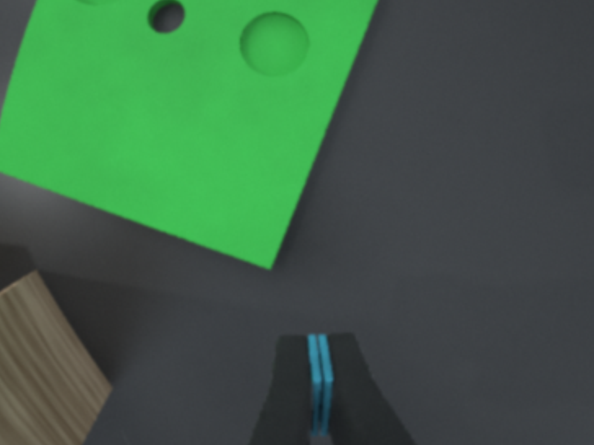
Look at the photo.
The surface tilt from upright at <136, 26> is 90 degrees.
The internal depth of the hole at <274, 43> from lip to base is 4mm.
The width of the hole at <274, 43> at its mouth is 27mm.
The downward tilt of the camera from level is 77 degrees.
